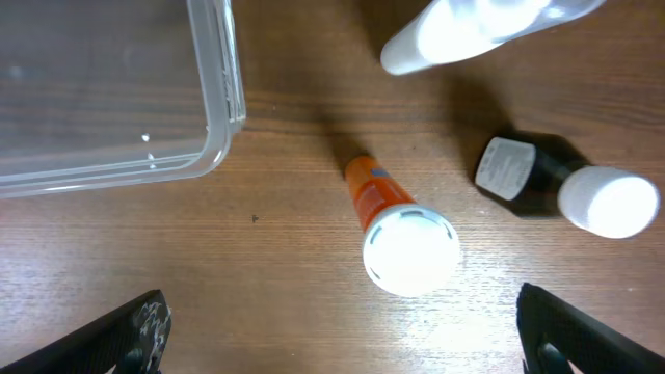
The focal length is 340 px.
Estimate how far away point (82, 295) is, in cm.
26.9
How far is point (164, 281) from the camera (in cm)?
26.8
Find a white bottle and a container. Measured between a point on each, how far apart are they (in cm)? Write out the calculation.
White bottle: pixel (460, 27), depth ≈ 13.6 cm
Container: pixel (411, 240), depth ≈ 11.6 cm
Gap in the image plane ≈ 8.7 cm
Depth gap = 13.6 - 11.6 = 2.0 cm
Straight-line distance = √(gap in the image plane² + depth gap²) = √(8.7² + 2.0²) = 8.9 cm
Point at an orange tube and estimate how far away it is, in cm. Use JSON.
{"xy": [377, 192], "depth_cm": 15.2}
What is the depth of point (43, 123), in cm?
23.5
